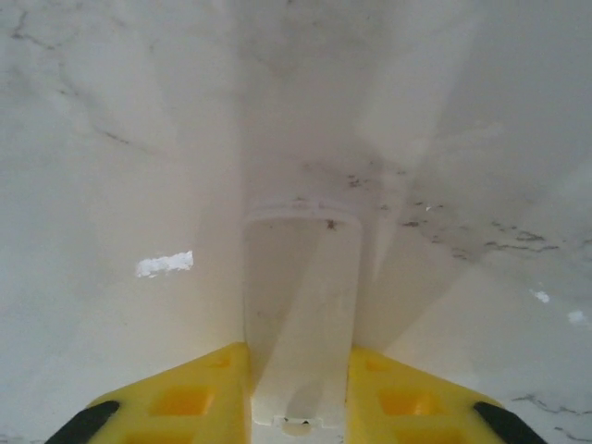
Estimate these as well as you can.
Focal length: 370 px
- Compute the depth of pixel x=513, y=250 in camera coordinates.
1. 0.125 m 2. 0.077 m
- 2. 0.077 m
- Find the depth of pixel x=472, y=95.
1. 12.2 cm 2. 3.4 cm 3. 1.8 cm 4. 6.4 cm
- 4. 6.4 cm
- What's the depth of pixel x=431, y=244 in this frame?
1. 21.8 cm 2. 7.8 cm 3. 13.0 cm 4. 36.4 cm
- 2. 7.8 cm
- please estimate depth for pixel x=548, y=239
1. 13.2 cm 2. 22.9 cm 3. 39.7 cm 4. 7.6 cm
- 4. 7.6 cm
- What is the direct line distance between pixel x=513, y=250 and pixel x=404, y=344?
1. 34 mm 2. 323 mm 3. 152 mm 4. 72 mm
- 1. 34 mm
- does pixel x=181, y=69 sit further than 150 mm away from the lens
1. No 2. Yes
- 1. No
